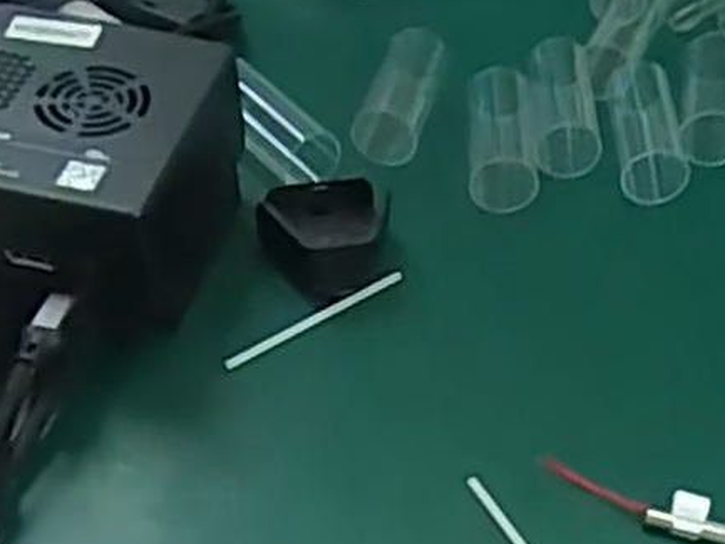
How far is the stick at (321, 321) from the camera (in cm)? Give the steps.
Edge pixels: (224, 368), (402, 273)
True size ≈ 5.8 cm
Size in pixels = √((402 - 224)² + (368 - 273)²) = 202 px
Focal length ≈ 1110 px
Depth = focal length × true size / size in pixels = 1110 × 5.8 / 202 = 31.9 cm
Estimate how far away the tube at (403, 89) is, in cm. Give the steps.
Edge pixels: (424, 28), (374, 165)
True size ≈ 4.8 cm
Size in pixels = √((424 - 374)² + (165 - 28)²) = 146 px
Depth = focal length × true size / size in pixels = 1110 × 4.8 / 146 = 36.5 cm
